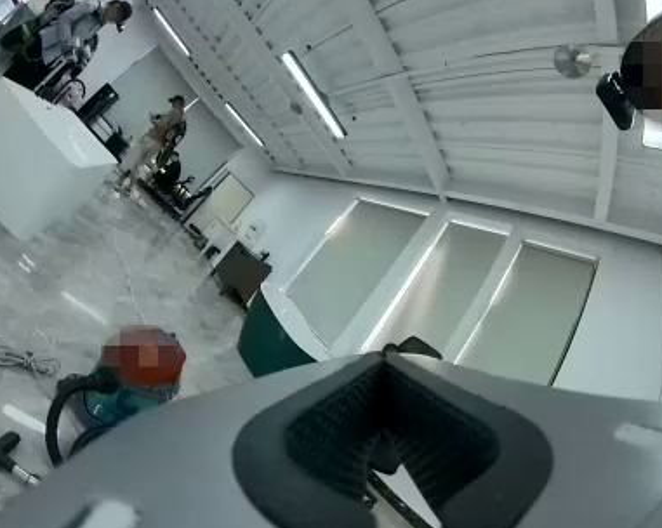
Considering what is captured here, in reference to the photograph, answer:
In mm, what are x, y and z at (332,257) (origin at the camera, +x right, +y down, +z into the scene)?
(21, -83, 3658)

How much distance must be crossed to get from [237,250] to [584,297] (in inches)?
175.98

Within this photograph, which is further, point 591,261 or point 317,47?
point 317,47

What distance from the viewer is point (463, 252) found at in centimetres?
249.5

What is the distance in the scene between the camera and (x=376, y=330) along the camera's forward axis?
259.6 centimetres

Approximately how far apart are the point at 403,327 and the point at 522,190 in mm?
1805

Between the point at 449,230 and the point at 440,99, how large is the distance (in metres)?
1.422

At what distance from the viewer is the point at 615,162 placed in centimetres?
100.4

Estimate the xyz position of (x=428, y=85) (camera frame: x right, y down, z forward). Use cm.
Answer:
(80.4, -154.3, 184.3)

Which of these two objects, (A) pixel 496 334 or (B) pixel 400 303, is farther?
(B) pixel 400 303

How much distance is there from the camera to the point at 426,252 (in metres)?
2.712

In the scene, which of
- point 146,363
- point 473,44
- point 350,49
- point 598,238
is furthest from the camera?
point 350,49

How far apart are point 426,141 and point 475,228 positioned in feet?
3.559

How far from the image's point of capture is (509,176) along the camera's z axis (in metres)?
2.031

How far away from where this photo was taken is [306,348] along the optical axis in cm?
223.6

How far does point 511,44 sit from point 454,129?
3.319ft

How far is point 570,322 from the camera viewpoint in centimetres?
159.7

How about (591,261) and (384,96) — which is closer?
(591,261)

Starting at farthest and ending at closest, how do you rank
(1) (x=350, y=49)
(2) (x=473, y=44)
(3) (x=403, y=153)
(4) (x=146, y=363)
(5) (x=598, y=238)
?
(3) (x=403, y=153) > (1) (x=350, y=49) > (5) (x=598, y=238) > (2) (x=473, y=44) > (4) (x=146, y=363)

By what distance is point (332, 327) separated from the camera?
10.038ft

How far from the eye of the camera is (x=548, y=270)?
74.59 inches

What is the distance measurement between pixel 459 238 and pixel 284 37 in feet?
10.358

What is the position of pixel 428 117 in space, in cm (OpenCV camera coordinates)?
(91.4, -142.3, 216.7)
